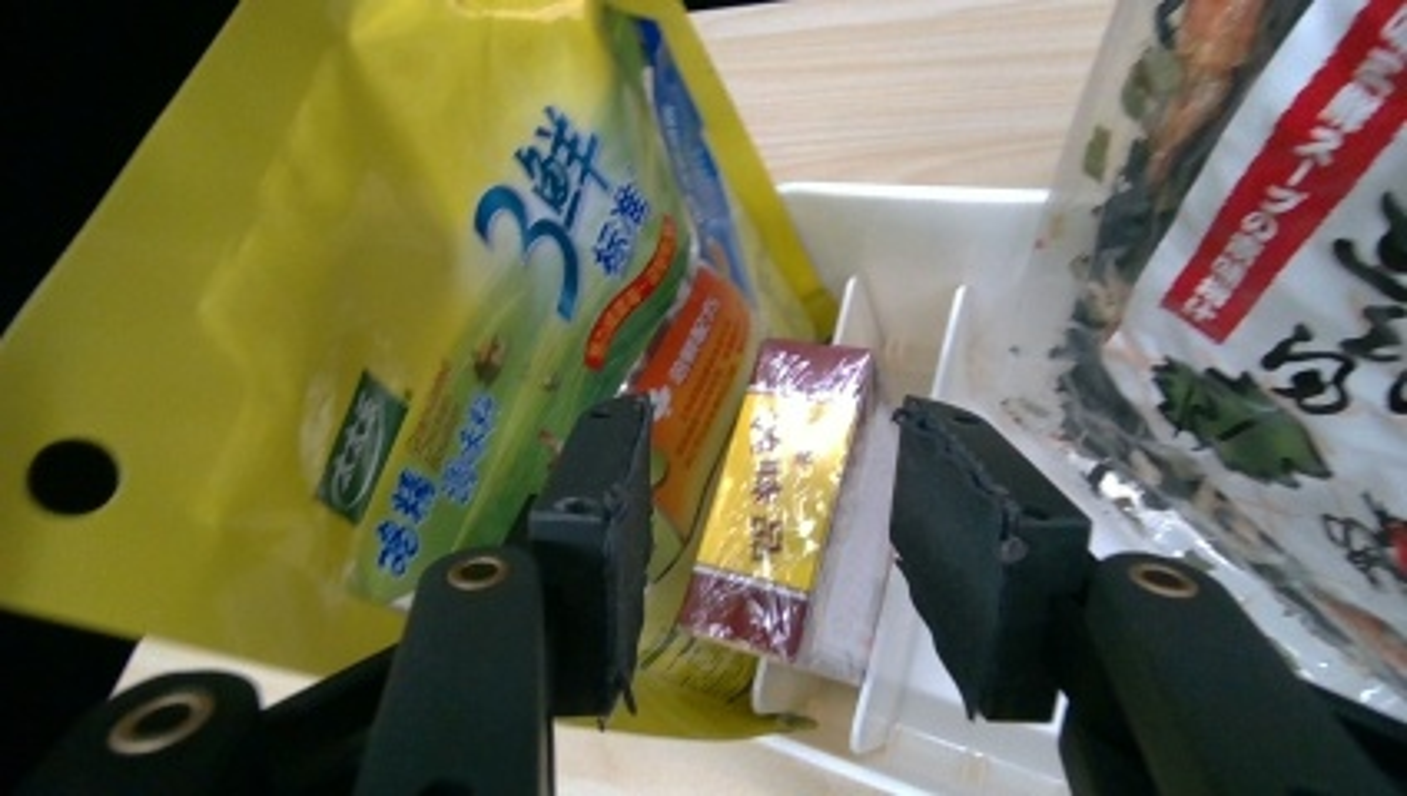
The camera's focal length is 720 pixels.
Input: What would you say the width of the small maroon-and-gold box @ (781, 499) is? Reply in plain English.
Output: The real-world width of the small maroon-and-gold box @ (781, 499) is close to 2.2 cm.
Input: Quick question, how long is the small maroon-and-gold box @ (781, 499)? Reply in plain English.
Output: Lengthwise, the small maroon-and-gold box @ (781, 499) comes in at around 5.7 cm.
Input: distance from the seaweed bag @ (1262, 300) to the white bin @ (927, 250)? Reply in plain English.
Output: Going straight from the seaweed bag @ (1262, 300) to the white bin @ (927, 250) covers 8.7 cm.
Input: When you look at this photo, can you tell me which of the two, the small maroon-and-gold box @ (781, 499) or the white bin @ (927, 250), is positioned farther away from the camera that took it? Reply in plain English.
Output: Seen from the camera, of the small maroon-and-gold box @ (781, 499) and the white bin @ (927, 250) the further one is the white bin.
